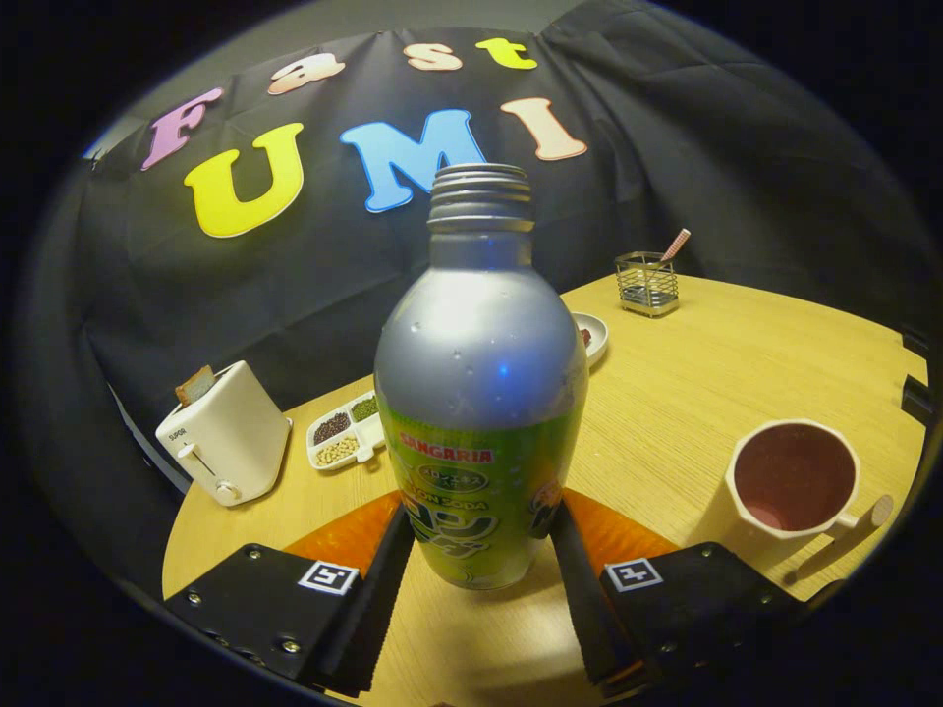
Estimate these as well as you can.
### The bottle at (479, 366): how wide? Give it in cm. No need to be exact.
6

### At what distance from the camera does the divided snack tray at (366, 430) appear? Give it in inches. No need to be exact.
15

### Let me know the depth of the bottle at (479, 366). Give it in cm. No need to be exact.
7

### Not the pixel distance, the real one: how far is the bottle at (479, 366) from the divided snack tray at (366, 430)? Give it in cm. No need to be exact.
37

